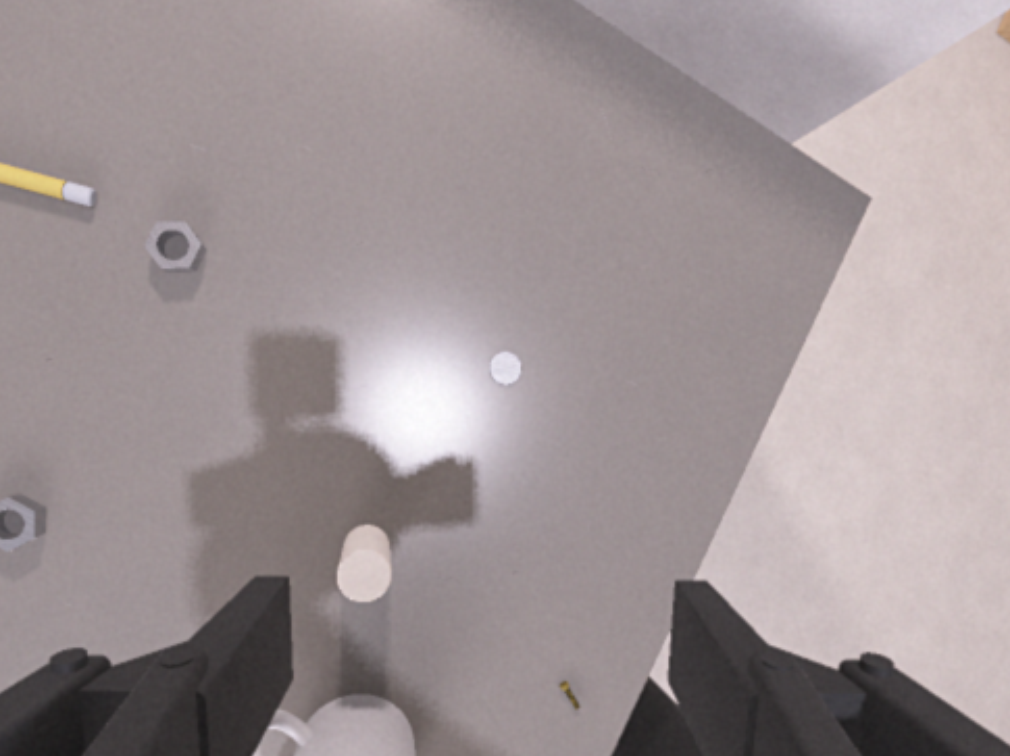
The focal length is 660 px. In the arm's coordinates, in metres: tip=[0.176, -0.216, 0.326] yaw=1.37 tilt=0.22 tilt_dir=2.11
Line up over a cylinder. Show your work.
Cylinder: at (365, 565)
Spot straight below the gripper: (412, 474)
Error right in the picture ≈ -0.027 m
Error up in the picture ≈ -0.039 m
Picture right, in the arm's axes = (cos(yaw), sin(yaw)) = (cos(1.37), sin(1.37)) = (0.199, 0.980)
Picture up, in the arm's axes = (-sin(yaw), cos(yaw)) = (-0.980, 0.199)
Move = error right * picture right + error up * picture up = -0.027 * (0.199, 0.980) + (-0.039) * (-0.980, 0.199) = (0.033, -0.034) m
New position = tip + move = (0.176, -0.216) + (0.033, -0.034) = (0.209, -0.250) m
Distance to move = sqrt(0.033^2 + (-0.034)^2) = 0.047 m
Lined up already (within 0.02 m)? 0.047 >= 0.02, so no
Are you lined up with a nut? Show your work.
Nut: at (169, 232)
Spot straight below the gripper: (412, 474)
Error right in the picture ≈ -0.138 m
Error up in the picture ≈ 0.139 m
Picture right, in the arm's axes = (cos(yaw), sin(yaw)) = (cos(1.37), sin(1.37)) = (0.199, 0.980)
Picture up, in the arm's axes = (-sin(yaw), cos(yaw)) = (-0.980, 0.199)
Move = error right * picture right + error up * picture up = -0.138 * (0.199, 0.980) + 0.139 * (-0.980, 0.199) = (-0.164, -0.108) m
New position = tip + move = (0.176, -0.216) + (-0.164, -0.108) = (0.012, -0.324) m
Distance to move = sqrt((-0.164)^2 + (-0.108)^2) = 0.196 m
Lined up (within 0.02 m)? 0.196 >= 0.02, so no
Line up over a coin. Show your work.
Coin: at (505, 367)
Spot straight below the gripper: (412, 474)
Error right in the picture ≈ 0.057 m
Error up in the picture ≈ 0.069 m
Picture right, in the arm's axes = (cos(yaw), sin(yaw)) = (cos(1.37), sin(1.37)) = (0.199, 0.980)
Picture up, in the arm's axes = (-sin(yaw), cos(yaw)) = (-0.980, 0.199)
Move = error right * picture right + error up * picture up = 0.057 * (0.199, 0.980) + 0.069 * (-0.980, 0.199) = (-0.056, 0.070) m
New position = tip + move = (0.176, -0.216) + (-0.056, 0.070) = (0.120, -0.146) m
Distance to move = sqrt((-0.056)^2 + 0.070^2) = 0.090 m
Lined up already (within 0.02 m)? 0.090 >= 0.02, so no
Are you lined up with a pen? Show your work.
Pen: at (13, 175)
Spot straight below the gripper: (412, 474)
Error right in the picture ≈ -0.215 m
Error up in the picture ≈ 0.163 m
Picture right, in the arm's axes = (cos(yaw), sin(yaw)) = (cos(1.37), sin(1.37)) = (0.199, 0.980)
Picture up, in the arm's axes = (-sin(yaw), cos(yaw)) = (-0.980, 0.199)
Move = error right * picture right + error up * picture up = -0.215 * (0.199, 0.980) + 0.163 * (-0.980, 0.199) = (-0.203, -0.178) m
New position = tip + move = (0.176, -0.216) + (-0.203, -0.178) = (-0.027, -0.394) m
Distance to move = sqrt((-0.203)^2 + (-0.178)^2) = 0.270 m
Lined up (within 0.02 m)? 0.270 >= 0.02, so no
